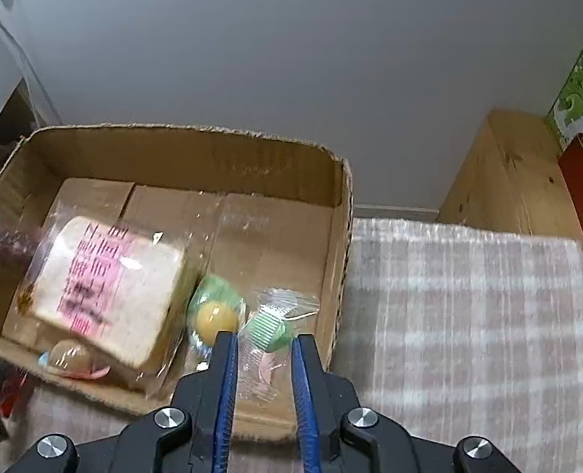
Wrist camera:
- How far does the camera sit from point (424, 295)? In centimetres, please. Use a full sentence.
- The estimated depth of point (424, 295) from the camera is 24.6 cm.
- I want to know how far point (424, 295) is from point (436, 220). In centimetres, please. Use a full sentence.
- The distance from point (424, 295) to point (436, 220) is 83.9 cm.
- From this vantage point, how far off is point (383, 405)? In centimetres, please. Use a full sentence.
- The camera is separated from point (383, 405) by 21.5 cm.
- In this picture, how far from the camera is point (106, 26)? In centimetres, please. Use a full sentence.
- Seen from the camera, point (106, 26) lies at a depth of 53.3 cm.
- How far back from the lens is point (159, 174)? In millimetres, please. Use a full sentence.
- Point (159, 174) lies at roughly 274 mm from the camera.
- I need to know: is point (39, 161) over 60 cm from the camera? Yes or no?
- no
